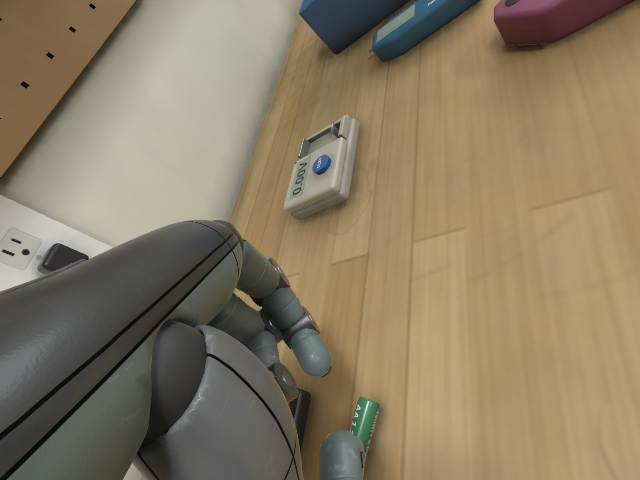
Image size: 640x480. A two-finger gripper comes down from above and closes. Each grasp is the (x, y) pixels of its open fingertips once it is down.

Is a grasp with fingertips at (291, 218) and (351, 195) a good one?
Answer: Yes

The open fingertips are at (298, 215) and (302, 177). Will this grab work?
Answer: No

